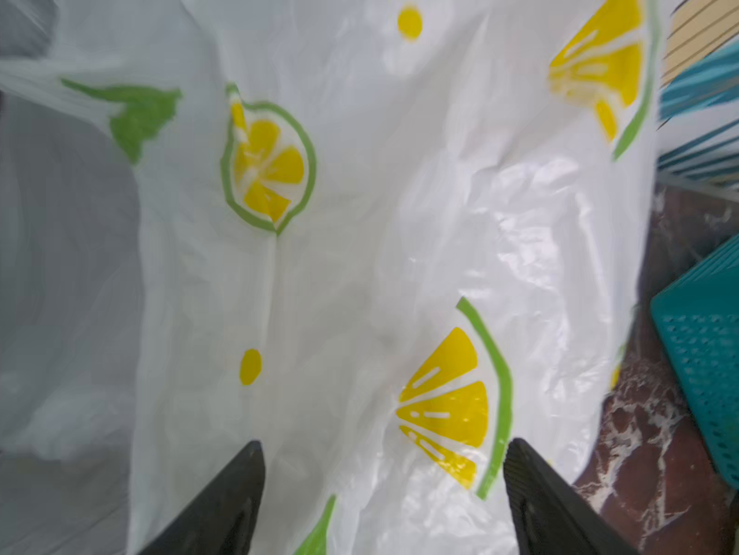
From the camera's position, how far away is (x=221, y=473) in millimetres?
81

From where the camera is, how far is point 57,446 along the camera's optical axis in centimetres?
15.5

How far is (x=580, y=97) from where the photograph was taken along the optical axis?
0.113 m

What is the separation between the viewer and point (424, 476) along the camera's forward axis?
0.370ft

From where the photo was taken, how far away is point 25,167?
17.3cm

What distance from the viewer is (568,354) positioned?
13.7 cm

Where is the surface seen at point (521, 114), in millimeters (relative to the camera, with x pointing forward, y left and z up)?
(116, -59, 59)

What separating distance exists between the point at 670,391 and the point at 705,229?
0.774 feet

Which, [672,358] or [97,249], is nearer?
[97,249]

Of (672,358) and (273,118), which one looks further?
(672,358)

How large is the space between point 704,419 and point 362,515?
1.312ft

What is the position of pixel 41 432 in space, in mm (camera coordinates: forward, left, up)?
(154, 154, -68)

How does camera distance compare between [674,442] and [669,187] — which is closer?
[674,442]

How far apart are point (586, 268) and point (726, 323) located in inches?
10.24

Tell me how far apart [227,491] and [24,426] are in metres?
0.149

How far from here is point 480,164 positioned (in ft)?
0.379

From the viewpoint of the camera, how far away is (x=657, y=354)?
1.037 ft

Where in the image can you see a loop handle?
[15, 67]
